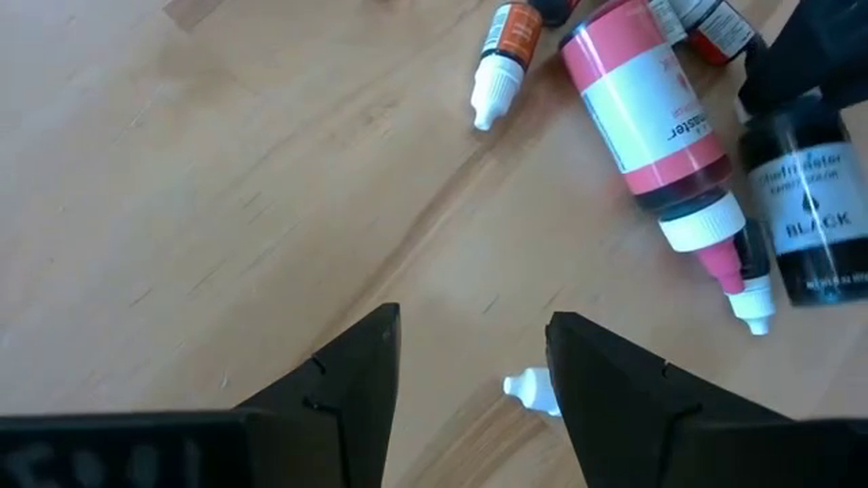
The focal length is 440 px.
Determine whether the gripper is lined up with the pink-labelled bottle located at (643, 106) to a tolerance of 5 centimetres. Answer in JSON.
Answer:
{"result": false}
Along the approach axis only, how far from the fingertips to the dark food coloring bottle located at (800, 157) (centimeters)? Answer in JSON.
Answer:
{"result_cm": 7.5}
What's the planar correction from the current tool axis to the dark food coloring bottle located at (800, 157) (centimeters)? Answer in JSON. Positive means left and up.
Answer:
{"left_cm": -13.1, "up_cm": 3.1}
Along the approach direction, how far must the gripper still advance to reach the pink-labelled bottle located at (643, 106) (centimeters)? Answer in JSON.
Answer:
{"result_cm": 6.9}
